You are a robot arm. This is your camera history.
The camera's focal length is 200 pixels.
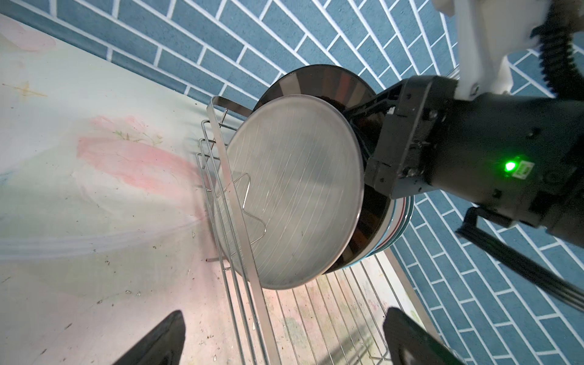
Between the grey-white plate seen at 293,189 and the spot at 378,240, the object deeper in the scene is the grey-white plate seen at 293,189.
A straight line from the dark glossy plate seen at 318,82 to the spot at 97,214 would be 0.27 metres long.
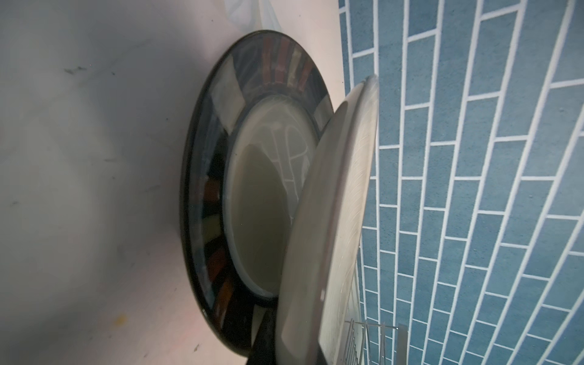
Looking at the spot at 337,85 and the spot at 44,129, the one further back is the spot at 337,85.
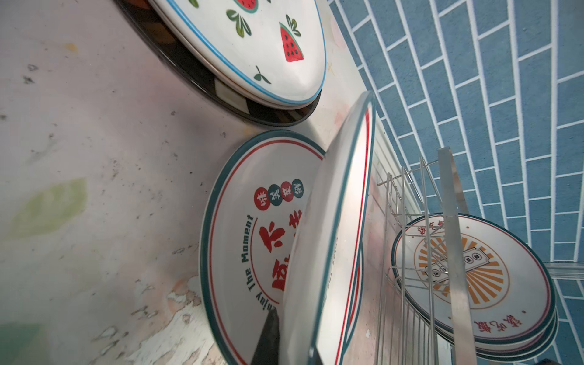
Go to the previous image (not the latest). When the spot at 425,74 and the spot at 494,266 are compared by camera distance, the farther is the spot at 494,266.
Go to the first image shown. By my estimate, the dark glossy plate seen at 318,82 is 0.21 metres from the camera.
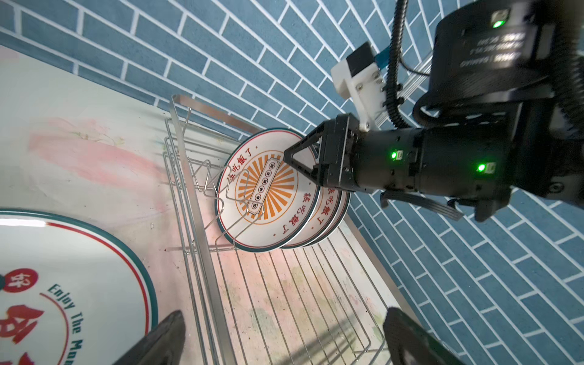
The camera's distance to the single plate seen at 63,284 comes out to 0.19 metres.
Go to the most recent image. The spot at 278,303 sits 0.32 metres from the camera.
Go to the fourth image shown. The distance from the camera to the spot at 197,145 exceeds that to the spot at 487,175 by 0.31 metres.
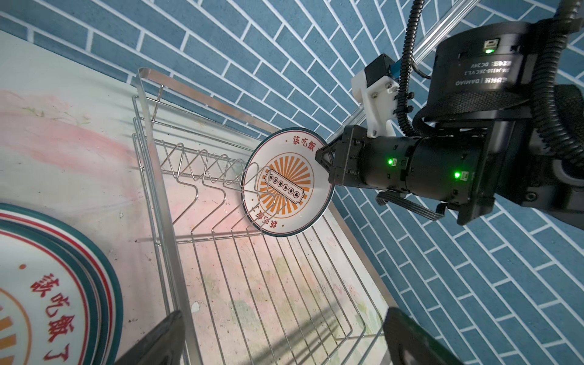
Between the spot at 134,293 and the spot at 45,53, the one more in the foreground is the spot at 134,293.
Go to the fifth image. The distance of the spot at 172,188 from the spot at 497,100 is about 0.36 metres.
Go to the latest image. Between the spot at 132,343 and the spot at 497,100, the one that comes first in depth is the spot at 497,100.
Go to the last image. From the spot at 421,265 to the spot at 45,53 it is 0.91 metres.
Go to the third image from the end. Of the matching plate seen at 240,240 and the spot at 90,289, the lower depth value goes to the spot at 90,289.
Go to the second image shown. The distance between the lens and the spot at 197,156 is 0.09 metres.
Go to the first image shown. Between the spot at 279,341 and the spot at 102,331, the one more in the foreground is the spot at 102,331.
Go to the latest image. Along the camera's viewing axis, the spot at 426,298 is 0.59 metres out.
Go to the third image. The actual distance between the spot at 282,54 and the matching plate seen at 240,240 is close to 0.16 metres.
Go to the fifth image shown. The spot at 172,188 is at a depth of 0.32 metres.
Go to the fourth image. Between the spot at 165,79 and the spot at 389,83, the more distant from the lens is the spot at 165,79.
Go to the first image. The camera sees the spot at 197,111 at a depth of 0.40 metres.
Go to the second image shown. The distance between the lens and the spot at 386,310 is 0.60 metres.
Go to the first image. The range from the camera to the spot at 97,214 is 0.22 metres.
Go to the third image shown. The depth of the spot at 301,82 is 0.20 metres.
